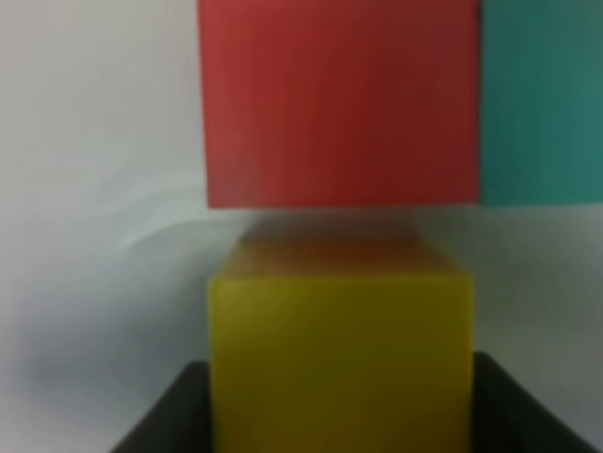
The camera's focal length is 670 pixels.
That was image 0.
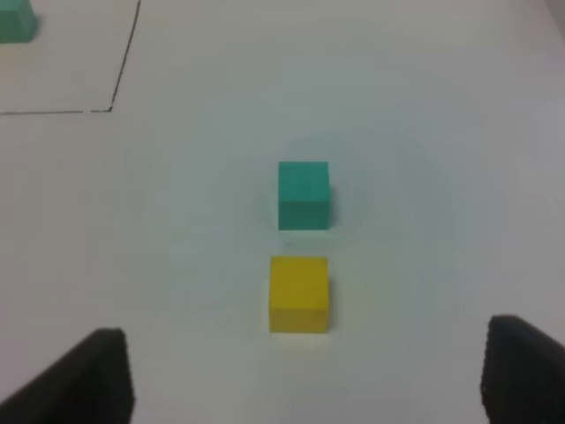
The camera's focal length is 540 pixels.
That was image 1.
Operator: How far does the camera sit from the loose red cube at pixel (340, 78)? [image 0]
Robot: 10.1 cm
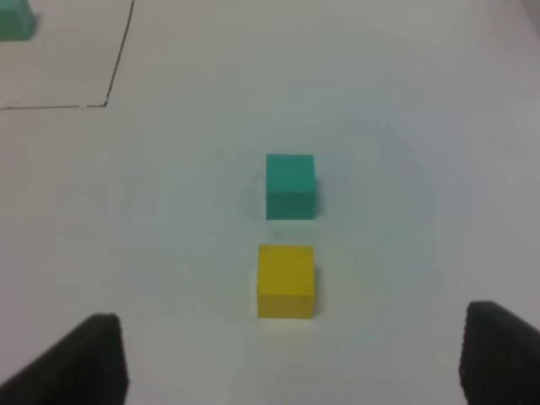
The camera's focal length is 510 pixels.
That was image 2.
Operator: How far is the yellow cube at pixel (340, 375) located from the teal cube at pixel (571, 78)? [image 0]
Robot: 5.6 cm
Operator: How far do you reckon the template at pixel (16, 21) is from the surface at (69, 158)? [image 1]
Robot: 19.1 cm
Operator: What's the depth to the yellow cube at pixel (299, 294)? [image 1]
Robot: 36.0 cm
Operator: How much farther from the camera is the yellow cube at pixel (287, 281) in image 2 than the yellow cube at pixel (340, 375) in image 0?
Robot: 26.0 cm
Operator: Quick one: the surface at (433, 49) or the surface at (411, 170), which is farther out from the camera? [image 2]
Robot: the surface at (433, 49)
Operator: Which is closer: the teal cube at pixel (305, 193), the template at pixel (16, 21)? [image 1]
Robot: the teal cube
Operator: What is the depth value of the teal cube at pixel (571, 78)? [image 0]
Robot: 10.0 cm
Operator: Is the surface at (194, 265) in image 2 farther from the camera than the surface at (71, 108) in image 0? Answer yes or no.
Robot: yes
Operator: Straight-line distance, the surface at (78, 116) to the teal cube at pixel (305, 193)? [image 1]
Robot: 24.8 cm
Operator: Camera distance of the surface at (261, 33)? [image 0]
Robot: 10.0 cm
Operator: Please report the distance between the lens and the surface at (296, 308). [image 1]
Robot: 35.5 cm
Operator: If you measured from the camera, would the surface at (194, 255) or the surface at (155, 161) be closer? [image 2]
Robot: the surface at (194, 255)
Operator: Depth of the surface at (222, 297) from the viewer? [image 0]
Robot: 10.0 cm
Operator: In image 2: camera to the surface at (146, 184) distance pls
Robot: 45.7 cm
